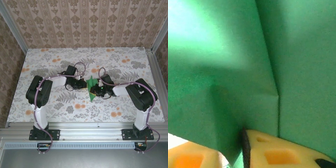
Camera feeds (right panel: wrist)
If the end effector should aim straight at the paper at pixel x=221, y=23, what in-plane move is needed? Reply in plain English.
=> It needs 0.5 cm to the left and 5.9 cm up.
